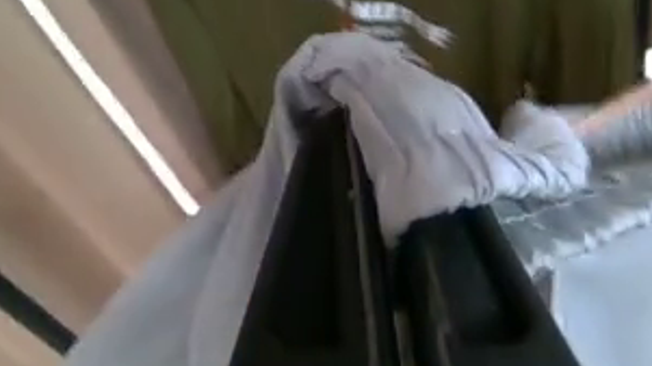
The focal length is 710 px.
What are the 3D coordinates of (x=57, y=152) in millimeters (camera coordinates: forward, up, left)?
(764, 34, 294)

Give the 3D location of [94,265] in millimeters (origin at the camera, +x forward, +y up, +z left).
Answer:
(911, -105, 301)

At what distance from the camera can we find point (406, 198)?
0.333ft

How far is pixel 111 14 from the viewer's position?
2.170 feet

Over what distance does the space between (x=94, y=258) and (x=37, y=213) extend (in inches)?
4.56

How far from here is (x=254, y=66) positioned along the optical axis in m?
0.720

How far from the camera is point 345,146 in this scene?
11.1 cm

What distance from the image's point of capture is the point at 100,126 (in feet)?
2.457

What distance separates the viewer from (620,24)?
491mm

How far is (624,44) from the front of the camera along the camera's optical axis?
512 mm

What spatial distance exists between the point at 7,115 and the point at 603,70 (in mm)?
564

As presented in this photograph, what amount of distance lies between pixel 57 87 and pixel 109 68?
0.185ft

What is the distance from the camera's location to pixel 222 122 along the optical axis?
820 millimetres

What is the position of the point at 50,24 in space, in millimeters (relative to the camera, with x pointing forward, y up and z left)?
(642, 146, 254)

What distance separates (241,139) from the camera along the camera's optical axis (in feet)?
2.785
